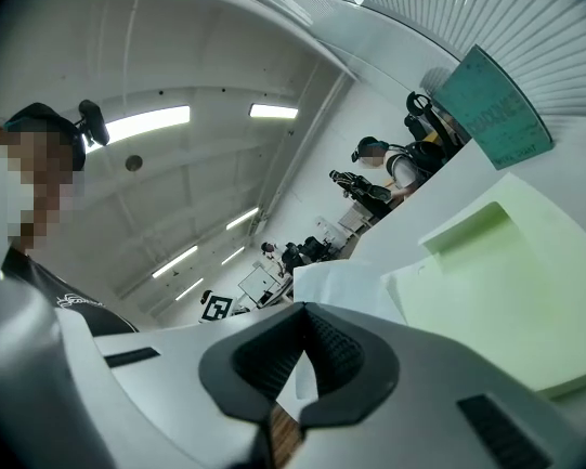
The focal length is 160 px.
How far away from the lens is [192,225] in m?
4.47

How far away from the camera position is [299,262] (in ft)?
9.39

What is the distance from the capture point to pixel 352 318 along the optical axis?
81mm

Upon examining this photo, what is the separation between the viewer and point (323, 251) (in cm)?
542.9

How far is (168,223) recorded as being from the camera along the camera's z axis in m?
3.70

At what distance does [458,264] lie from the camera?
218 millimetres

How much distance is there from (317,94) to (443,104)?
3.98m

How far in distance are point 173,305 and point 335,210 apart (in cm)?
674.4

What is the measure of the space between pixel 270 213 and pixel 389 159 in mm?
5737

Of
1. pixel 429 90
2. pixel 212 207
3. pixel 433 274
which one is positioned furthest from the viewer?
pixel 212 207

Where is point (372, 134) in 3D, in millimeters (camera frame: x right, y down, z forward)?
(1870, -2398, 3268)

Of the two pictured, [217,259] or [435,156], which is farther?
[217,259]

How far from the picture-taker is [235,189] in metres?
4.87

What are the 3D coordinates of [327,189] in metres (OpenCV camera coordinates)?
(1.053, -1.398, 4.827)

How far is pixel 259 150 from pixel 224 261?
4.45 m

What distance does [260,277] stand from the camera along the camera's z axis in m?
6.24

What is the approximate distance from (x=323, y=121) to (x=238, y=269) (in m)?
5.97

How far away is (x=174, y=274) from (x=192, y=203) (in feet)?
8.88

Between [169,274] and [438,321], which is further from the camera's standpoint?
[169,274]

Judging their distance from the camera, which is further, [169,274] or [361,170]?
[169,274]

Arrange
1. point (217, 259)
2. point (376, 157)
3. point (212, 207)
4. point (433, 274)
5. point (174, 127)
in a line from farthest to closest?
point (217, 259) → point (212, 207) → point (174, 127) → point (376, 157) → point (433, 274)

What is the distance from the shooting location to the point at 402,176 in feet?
3.47

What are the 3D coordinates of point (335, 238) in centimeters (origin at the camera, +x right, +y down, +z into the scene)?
(140.7, 15.2, 536.1)
